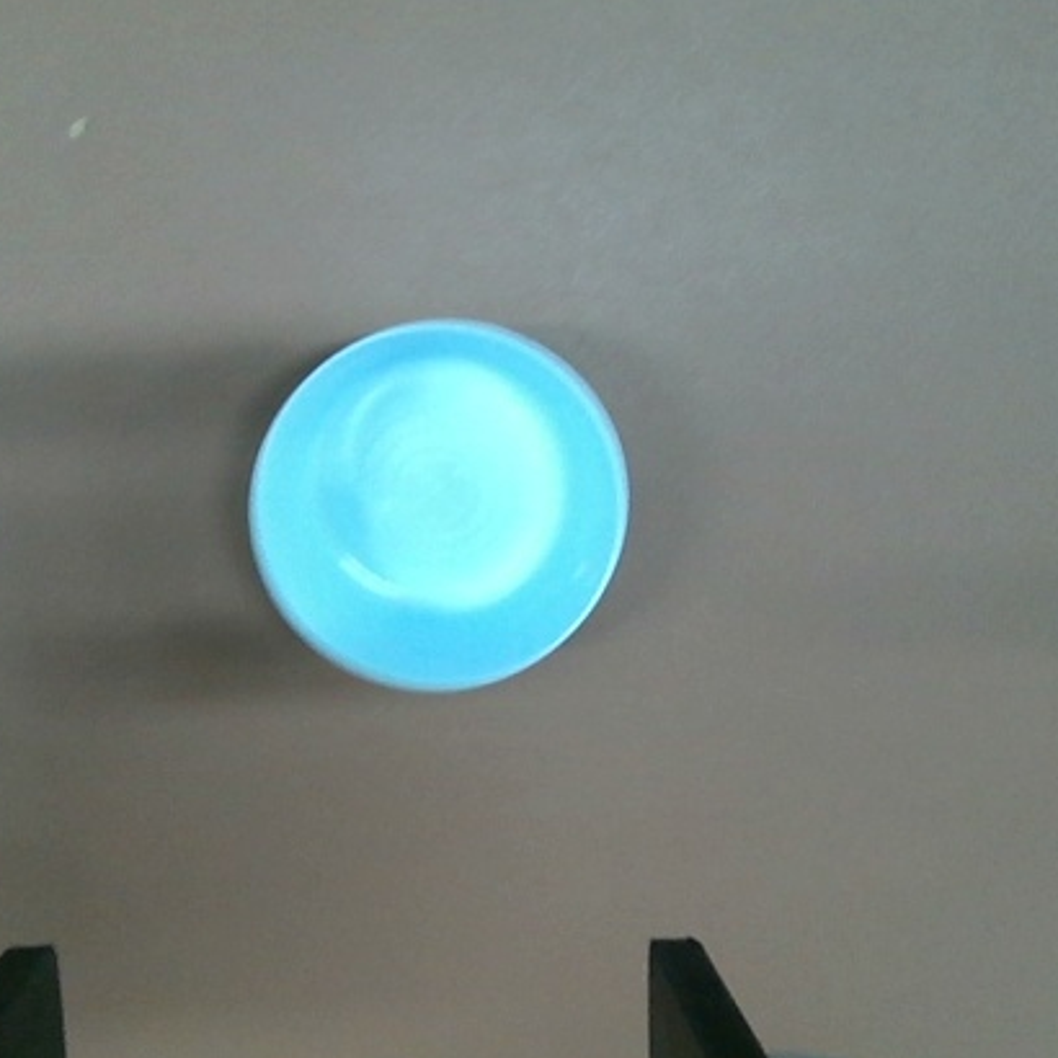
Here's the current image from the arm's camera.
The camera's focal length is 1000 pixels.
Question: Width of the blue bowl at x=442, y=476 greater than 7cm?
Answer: yes

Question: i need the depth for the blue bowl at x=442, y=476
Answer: I'd estimate 35.5cm.

